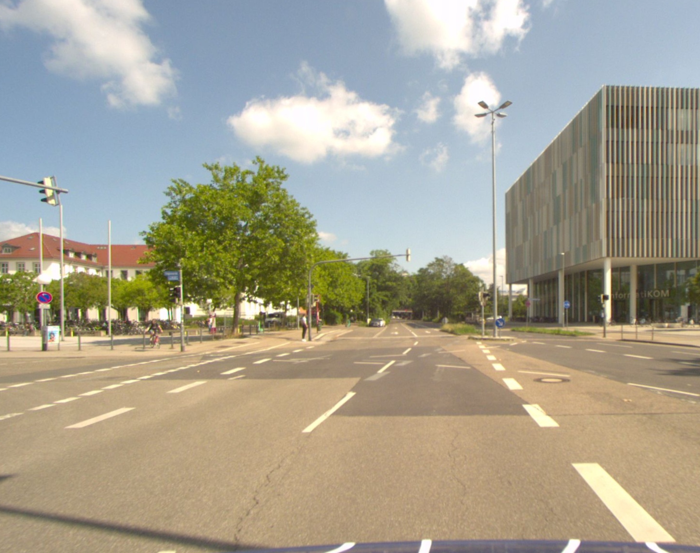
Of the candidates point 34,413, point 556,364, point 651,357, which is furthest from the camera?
point 651,357

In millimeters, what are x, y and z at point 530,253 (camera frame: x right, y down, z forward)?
(32461, -4099, 74608)

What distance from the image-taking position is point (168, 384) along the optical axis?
38.9ft

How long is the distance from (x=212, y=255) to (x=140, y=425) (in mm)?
23688

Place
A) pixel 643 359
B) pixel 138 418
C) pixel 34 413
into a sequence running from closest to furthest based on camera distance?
pixel 138 418 < pixel 34 413 < pixel 643 359

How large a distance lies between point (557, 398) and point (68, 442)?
25.9 ft

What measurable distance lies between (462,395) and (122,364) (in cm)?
1412

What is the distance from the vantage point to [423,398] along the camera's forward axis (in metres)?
8.40

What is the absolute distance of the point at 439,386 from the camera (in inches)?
378

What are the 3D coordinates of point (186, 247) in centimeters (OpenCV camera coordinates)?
(-919, -153, 2817)

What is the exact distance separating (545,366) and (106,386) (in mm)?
11762

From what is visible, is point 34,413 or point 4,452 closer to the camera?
point 4,452

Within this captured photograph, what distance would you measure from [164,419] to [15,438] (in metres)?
1.91

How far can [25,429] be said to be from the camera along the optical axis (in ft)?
25.9

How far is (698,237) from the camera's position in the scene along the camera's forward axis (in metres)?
45.7

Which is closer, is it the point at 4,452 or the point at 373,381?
the point at 4,452

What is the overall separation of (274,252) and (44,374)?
1474cm

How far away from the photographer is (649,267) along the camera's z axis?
58546mm

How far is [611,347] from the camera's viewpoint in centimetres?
1968

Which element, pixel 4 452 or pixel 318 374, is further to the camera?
pixel 318 374

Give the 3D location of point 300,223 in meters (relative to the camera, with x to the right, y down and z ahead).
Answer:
(-3.08, -3.55, 32.18)

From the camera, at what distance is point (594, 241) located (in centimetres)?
4939

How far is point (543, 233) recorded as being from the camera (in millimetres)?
68136
